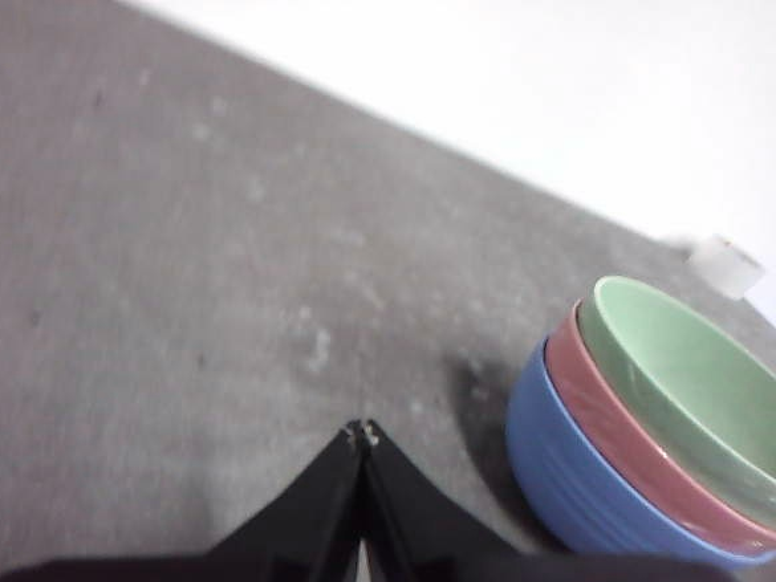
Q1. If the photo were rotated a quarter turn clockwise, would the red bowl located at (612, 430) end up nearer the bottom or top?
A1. bottom

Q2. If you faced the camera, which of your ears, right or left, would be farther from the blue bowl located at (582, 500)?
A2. right

